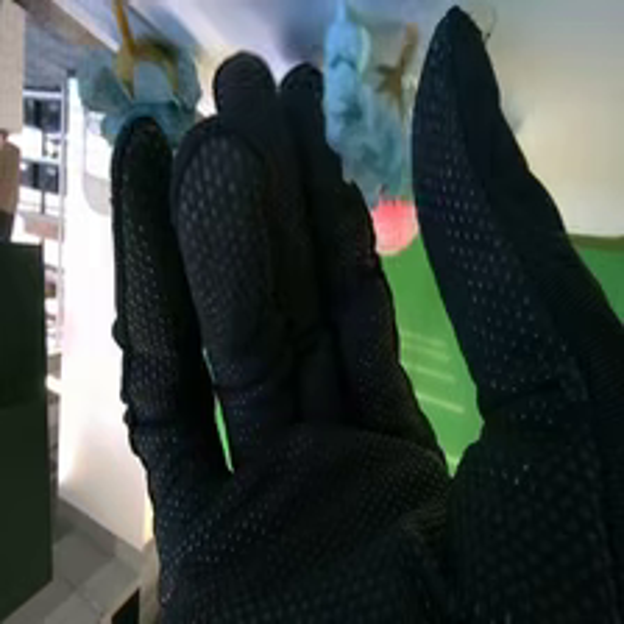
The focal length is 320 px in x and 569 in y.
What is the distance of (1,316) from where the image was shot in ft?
1.582

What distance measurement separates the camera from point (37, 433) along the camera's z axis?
1.743ft

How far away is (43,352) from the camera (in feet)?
1.745

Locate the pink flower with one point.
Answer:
(394,227)

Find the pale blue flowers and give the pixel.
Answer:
[366, 118]

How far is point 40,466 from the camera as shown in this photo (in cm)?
54.0

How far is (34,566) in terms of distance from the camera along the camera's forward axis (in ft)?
1.797

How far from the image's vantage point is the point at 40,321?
1.731ft

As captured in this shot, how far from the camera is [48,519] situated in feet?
1.835
